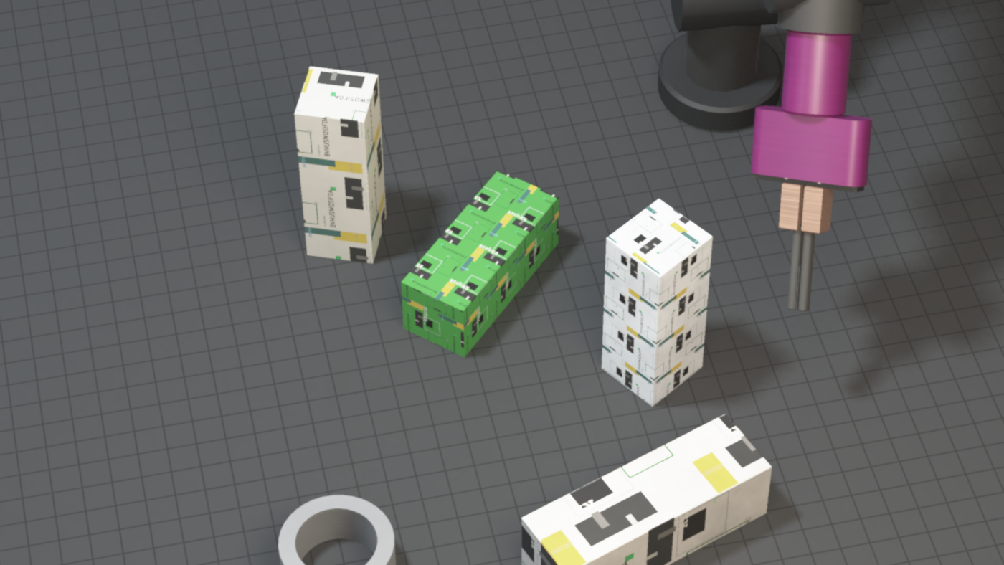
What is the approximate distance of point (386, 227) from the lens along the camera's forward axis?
276.5 centimetres

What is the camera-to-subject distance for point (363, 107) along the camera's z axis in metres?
2.589

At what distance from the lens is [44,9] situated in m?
2.990

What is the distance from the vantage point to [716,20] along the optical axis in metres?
2.753

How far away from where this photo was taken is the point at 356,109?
8.488 ft

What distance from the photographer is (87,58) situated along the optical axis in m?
2.937

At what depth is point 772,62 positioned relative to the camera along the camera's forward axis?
113.24 inches

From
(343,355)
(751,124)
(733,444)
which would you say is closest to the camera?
(733,444)

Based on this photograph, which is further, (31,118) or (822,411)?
(31,118)

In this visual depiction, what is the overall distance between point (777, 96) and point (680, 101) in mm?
110

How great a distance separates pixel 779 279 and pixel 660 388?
0.677 ft

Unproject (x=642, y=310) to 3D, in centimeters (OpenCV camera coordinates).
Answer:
(13.3, 2.7, 251.7)

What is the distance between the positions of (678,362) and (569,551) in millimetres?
276

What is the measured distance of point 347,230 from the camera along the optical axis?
2.699 meters

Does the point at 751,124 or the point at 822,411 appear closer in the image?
the point at 822,411

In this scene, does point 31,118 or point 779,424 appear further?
point 31,118

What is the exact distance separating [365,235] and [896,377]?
55.4cm

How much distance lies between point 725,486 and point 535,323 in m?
0.322

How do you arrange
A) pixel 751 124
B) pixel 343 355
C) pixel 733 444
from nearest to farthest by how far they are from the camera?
pixel 733 444 < pixel 343 355 < pixel 751 124

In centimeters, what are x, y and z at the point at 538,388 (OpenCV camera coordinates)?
(3.6, 10.5, 262.1)

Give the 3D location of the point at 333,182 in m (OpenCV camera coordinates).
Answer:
(-0.169, -0.100, 2.649)

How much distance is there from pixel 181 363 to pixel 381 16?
0.540 meters

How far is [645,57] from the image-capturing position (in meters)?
2.933
